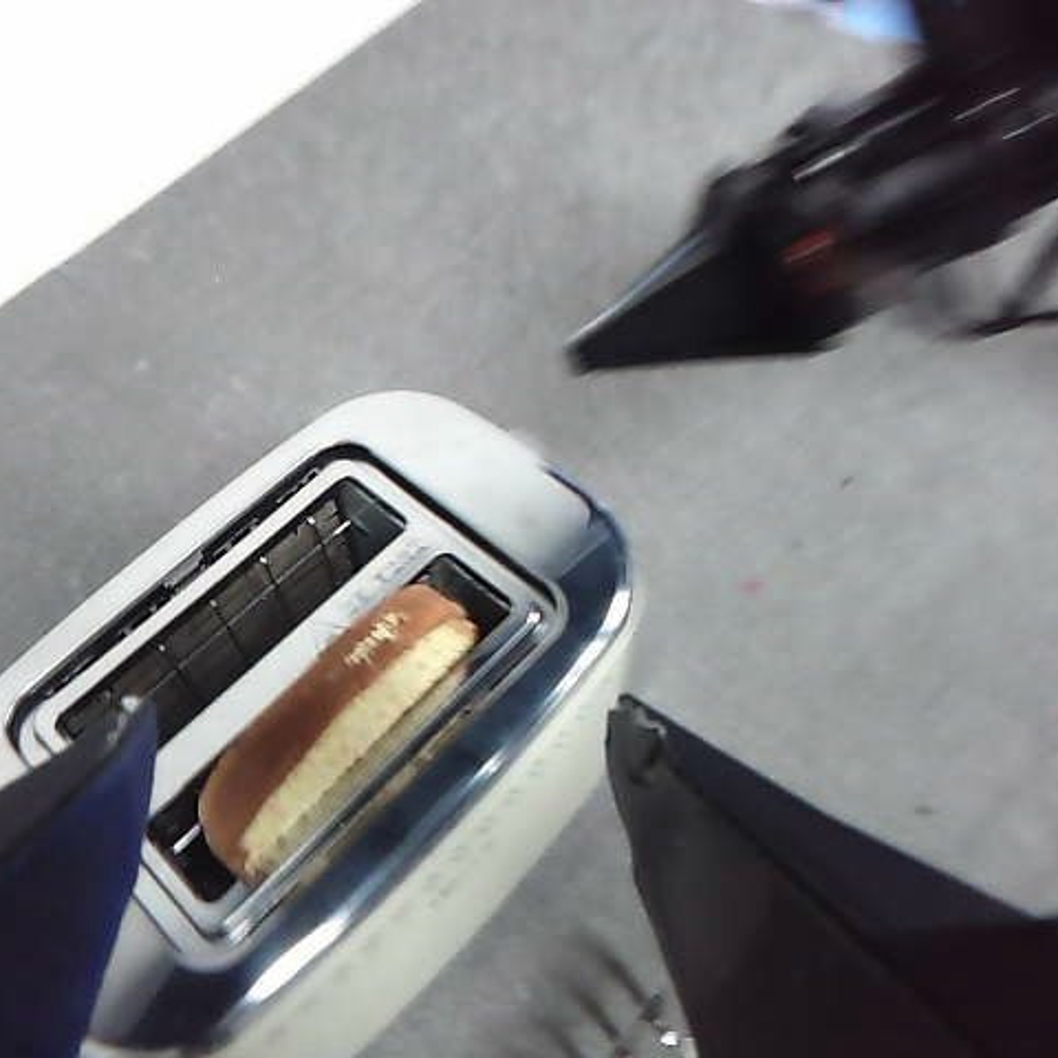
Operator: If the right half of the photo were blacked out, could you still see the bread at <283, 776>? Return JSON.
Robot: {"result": "yes"}
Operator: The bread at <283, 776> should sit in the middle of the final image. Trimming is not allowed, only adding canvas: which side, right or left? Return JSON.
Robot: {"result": "left"}
